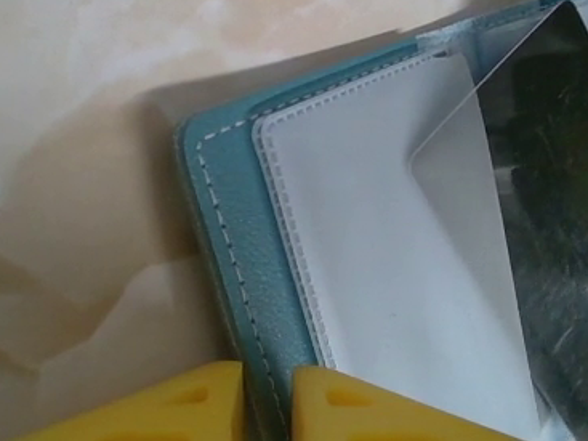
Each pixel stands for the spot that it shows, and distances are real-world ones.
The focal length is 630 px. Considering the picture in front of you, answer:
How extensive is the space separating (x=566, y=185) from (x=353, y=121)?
0.181 ft

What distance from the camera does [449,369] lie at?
0.12 meters

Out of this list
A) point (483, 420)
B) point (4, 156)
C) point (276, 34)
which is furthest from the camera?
point (483, 420)

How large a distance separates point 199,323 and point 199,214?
18 millimetres

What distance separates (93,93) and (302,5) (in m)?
0.04

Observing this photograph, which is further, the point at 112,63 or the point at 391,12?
the point at 391,12

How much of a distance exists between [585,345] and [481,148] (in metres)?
0.05

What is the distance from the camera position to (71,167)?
0.08 metres

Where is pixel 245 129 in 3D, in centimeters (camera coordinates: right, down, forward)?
(-0.7, -1.3, 9.0)

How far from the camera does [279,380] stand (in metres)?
0.10

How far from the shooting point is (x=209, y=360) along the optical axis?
96 mm

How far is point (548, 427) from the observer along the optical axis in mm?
143

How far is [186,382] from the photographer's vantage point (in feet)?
0.28

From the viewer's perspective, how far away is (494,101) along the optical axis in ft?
0.39

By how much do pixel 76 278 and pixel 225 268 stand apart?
20mm

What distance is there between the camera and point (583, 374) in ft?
0.47

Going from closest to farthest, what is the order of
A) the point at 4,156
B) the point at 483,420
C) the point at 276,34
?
the point at 4,156 → the point at 276,34 → the point at 483,420

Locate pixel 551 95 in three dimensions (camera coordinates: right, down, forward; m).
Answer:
(0.051, -0.025, 0.126)

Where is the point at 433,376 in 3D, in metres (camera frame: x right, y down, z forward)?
(0.025, 0.027, 0.115)

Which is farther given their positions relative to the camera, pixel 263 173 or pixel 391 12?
pixel 391 12

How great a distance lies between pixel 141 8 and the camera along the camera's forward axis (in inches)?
3.38

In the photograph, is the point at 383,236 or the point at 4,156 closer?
the point at 4,156
